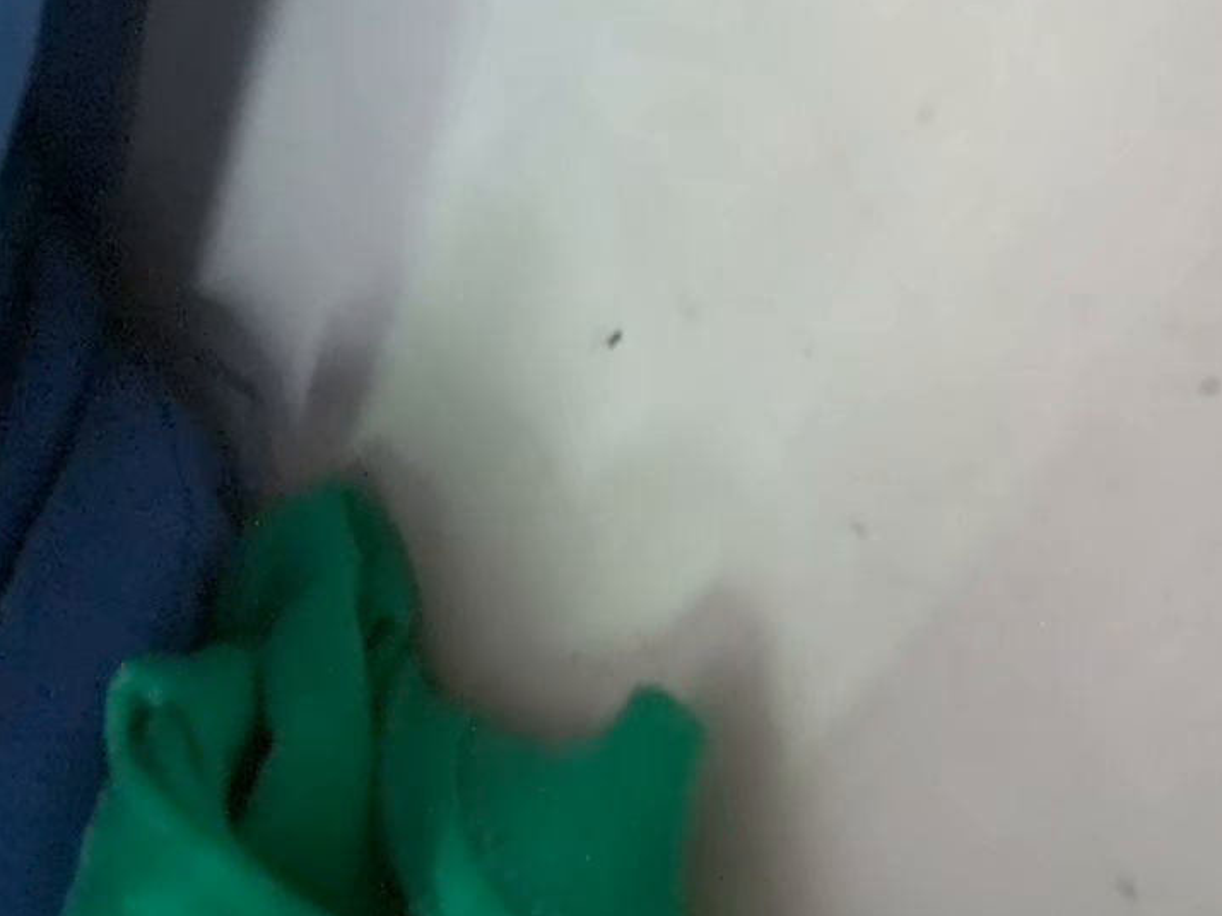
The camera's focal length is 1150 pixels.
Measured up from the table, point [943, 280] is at 0.0 cm.
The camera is 7.0 cm above the table.
